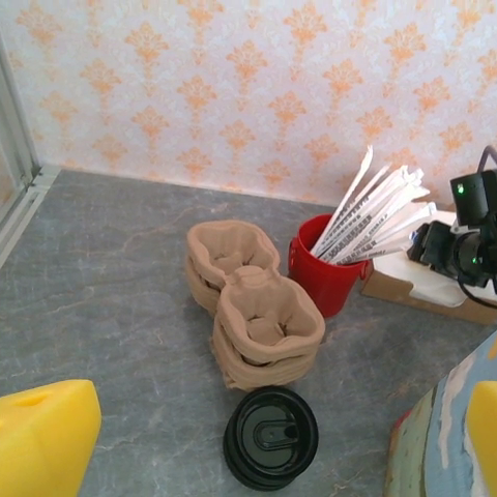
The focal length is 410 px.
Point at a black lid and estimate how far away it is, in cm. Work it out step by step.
Location: (272, 437)
Endpoints: (234, 474), (305, 403)
Apparent size = sqrt((305 - 234)^2 + (474 - 403)^2) = 100 px
Actual size ≈ 9.7 cm
Depth = focal length * actual size / apparent size = 410 * 9.7 / 100 = 39.8 cm
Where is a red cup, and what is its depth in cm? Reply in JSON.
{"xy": [327, 282], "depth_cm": 51.5}
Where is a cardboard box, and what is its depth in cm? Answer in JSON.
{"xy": [380, 285], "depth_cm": 59.7}
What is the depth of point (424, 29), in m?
0.557
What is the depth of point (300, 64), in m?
0.593
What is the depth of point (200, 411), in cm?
46.1
